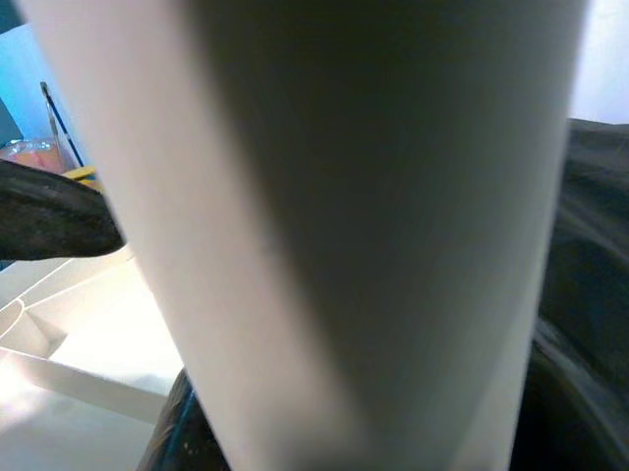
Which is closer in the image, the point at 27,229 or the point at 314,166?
the point at 314,166

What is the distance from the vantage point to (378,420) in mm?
58

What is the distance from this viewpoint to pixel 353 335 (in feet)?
0.172

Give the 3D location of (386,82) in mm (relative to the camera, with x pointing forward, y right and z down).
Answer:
(42, 8, -16)

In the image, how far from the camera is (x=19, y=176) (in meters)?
0.099

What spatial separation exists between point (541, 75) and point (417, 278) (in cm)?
3.0

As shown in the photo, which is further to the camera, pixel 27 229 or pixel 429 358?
pixel 27 229

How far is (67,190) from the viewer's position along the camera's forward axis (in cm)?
10.4

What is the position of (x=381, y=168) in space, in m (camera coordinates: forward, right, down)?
(0.045, 0.008, -0.007)

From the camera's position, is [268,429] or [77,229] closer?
[268,429]

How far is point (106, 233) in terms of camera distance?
110 millimetres

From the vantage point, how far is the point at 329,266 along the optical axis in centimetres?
4.9

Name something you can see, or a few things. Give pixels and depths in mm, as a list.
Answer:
- leg (373,226): 47 mm

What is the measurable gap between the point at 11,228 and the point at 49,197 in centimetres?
1.2

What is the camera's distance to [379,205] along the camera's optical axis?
0.153 feet

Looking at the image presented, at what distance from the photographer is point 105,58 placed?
1.82 inches
